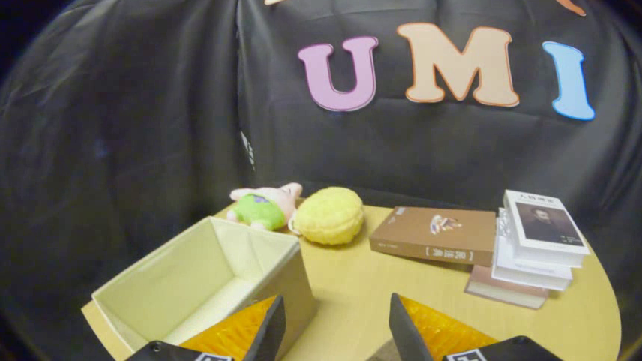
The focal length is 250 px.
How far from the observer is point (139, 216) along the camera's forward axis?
625mm

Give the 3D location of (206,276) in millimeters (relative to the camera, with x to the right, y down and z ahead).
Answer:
(-215, 194, 385)

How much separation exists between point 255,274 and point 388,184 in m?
0.59

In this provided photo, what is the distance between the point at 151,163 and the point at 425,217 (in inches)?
31.91

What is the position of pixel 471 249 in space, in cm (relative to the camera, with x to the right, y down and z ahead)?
(25.3, 12.9, 34.4)

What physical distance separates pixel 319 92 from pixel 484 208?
28.95 inches

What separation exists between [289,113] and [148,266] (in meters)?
0.80

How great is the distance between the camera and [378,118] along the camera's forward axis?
2.562 feet

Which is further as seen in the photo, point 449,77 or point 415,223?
point 449,77

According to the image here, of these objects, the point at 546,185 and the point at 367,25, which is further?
the point at 367,25

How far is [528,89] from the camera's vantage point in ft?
1.61

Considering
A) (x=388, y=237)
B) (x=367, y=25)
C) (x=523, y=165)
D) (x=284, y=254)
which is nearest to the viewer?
(x=284, y=254)

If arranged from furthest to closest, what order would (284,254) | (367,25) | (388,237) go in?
(367,25), (388,237), (284,254)

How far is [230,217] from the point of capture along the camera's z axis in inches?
24.17

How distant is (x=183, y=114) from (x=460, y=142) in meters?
0.93

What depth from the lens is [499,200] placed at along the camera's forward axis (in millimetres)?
644

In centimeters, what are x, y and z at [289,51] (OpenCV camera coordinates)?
(-13.3, -59.1, 84.9)

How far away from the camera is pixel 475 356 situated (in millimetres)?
52

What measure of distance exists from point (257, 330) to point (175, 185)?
81.4 cm

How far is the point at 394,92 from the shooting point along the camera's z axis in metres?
0.72

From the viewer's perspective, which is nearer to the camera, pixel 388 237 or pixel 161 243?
pixel 388 237

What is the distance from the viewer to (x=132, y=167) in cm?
59.4

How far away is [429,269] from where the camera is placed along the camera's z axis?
1.311 feet
